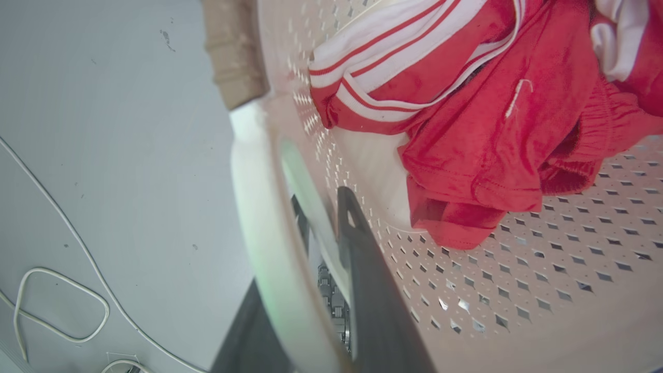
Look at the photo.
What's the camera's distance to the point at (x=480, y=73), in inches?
I'd say 7.9 inches.
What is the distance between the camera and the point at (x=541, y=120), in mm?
I'd say 196 millimetres.
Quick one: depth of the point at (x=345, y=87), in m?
Close to 0.202 metres.
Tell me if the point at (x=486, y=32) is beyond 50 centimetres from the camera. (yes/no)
no
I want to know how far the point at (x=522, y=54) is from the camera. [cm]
That's 19.2 centimetres.
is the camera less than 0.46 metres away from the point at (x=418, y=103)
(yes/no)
yes
